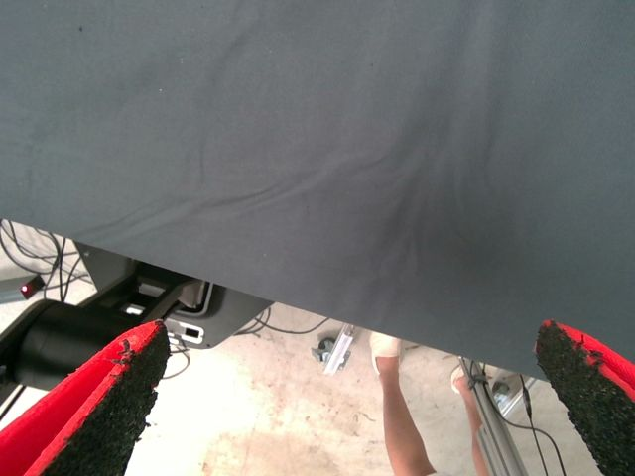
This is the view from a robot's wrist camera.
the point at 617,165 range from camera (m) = 0.251
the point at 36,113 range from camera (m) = 0.249
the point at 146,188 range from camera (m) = 0.270
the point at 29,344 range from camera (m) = 0.516
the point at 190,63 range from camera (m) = 0.232
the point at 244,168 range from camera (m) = 0.262
